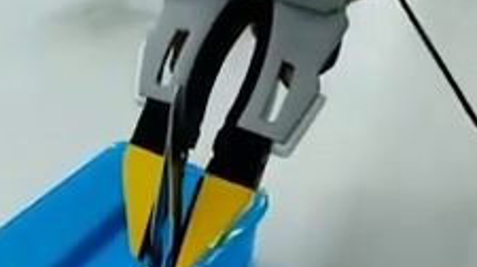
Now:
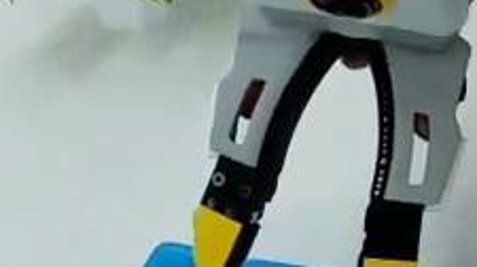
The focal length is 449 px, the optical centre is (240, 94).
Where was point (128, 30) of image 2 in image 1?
[148, 13]
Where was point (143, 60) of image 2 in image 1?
hidden
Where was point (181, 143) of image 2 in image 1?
hidden
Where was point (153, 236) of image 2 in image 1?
hidden
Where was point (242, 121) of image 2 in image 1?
moved
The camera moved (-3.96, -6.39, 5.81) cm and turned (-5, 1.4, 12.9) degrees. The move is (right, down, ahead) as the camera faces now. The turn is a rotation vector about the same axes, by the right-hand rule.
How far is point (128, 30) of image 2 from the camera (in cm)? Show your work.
Match in image 1: (148, 13)
Lens distortion: small
With the camera's turn undone = (148, 13) rotated by (5, -1.4, -12.9) degrees = (114, -4)
Shift in y = -4 − 30 = -34 px
Pixels from centre = -4 − 94 = -98 px
Depth = (focal length × move down − pixels from centre × move ahead) ÷ shift = (449 × (-6.39) − (-98) × 5.81) ÷ (-34) = (-2869.11 − (-569.38)) ÷ (-34) = -2299.73 ÷ (-34) = 67.6 cm
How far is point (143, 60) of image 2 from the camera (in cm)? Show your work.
Match in image 1: hidden, so can't triangulate
Estimated depth ≈ 58.7 cm
